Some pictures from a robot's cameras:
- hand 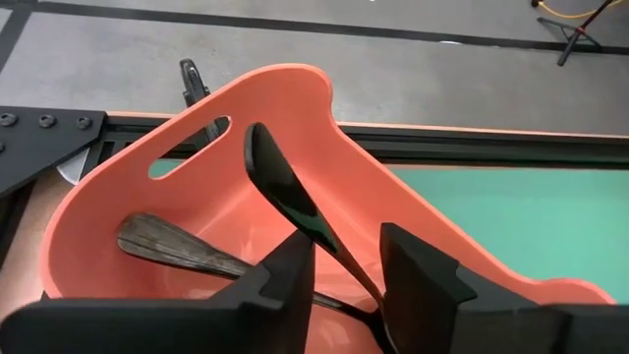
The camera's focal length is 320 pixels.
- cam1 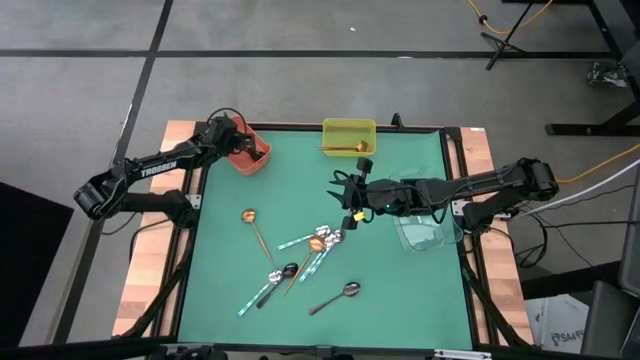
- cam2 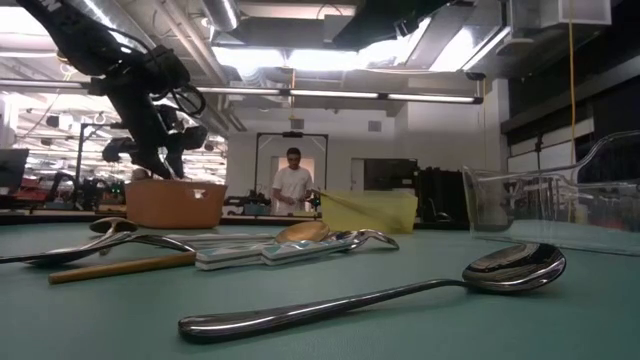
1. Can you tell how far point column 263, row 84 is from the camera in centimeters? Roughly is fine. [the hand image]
about 16 cm
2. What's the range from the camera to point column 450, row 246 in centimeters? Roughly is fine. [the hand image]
about 17 cm
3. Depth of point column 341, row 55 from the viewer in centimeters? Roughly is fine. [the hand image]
about 144 cm
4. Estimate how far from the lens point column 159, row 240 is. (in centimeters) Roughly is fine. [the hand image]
about 15 cm
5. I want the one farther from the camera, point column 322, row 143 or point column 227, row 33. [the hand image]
point column 227, row 33
